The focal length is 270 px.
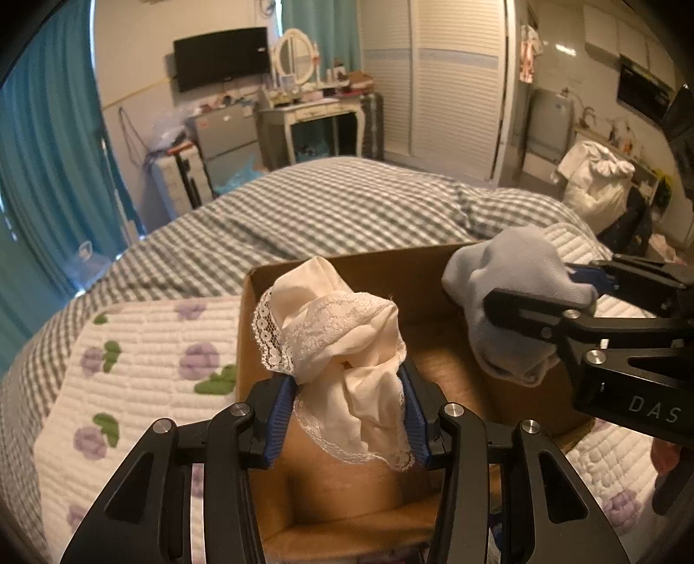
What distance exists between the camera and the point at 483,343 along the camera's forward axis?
118 mm

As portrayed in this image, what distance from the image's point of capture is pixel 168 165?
1.126 metres

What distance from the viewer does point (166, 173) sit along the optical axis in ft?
3.769

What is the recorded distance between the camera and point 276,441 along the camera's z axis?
0.070 metres

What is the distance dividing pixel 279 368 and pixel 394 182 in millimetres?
464

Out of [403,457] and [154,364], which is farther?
[154,364]

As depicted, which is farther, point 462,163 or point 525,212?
point 462,163

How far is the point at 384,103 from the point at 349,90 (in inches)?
19.94

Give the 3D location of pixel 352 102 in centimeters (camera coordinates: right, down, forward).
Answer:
(6.0, -149.2, 172.3)

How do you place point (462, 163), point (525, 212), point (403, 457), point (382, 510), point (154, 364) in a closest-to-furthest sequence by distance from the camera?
point (403, 457) → point (382, 510) → point (154, 364) → point (525, 212) → point (462, 163)

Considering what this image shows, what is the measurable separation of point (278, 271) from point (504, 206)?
0.350 m

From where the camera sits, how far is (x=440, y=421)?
2.71 inches

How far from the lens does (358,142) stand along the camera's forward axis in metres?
2.029

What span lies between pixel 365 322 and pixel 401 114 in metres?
2.546

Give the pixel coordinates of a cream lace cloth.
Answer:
(343, 347)

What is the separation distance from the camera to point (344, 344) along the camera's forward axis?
92 millimetres

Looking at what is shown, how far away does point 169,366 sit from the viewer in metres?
0.231

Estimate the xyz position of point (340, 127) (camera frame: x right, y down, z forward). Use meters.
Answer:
(-0.037, -1.473, 2.068)
